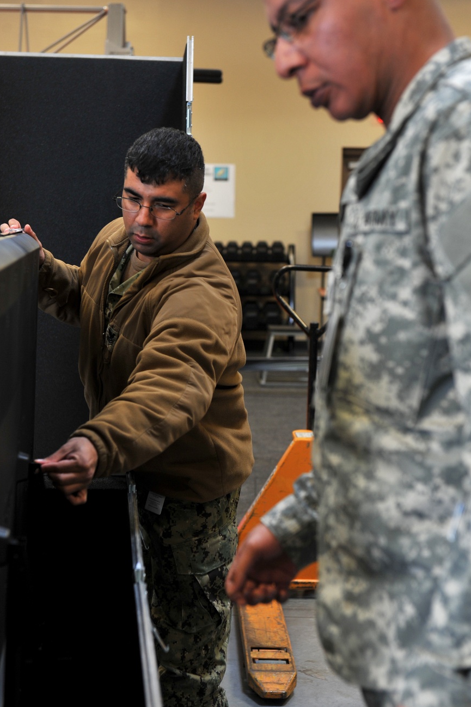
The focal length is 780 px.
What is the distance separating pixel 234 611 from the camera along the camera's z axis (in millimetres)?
2948

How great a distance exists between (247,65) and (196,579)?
328 inches

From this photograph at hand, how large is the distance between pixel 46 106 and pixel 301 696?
213cm

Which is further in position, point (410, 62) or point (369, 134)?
point (369, 134)

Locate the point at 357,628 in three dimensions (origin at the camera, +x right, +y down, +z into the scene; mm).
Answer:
(121, 273, 778)

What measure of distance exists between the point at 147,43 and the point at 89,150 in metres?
6.90

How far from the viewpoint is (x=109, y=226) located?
2.20 meters

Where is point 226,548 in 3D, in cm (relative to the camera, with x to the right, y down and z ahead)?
(-2, 47, 190)

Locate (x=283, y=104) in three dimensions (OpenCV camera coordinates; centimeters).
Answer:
(57, -294, 924)

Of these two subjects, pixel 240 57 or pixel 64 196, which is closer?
pixel 64 196

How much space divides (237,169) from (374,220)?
28.9 ft

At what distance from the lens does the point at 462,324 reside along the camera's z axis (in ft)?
2.09

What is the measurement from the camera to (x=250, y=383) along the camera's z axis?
7721 millimetres

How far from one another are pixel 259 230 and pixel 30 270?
8201mm

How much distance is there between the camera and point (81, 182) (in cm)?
279

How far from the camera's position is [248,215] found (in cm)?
939

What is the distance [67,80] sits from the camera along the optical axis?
2.73 metres

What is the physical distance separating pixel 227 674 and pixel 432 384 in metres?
2.07

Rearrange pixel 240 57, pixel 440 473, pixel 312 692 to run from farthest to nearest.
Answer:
1. pixel 240 57
2. pixel 312 692
3. pixel 440 473

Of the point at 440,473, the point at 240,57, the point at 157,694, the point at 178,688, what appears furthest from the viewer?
the point at 240,57

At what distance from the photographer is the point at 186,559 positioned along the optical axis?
1830 mm

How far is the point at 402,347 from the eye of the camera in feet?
2.36

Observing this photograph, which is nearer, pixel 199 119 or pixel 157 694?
pixel 157 694
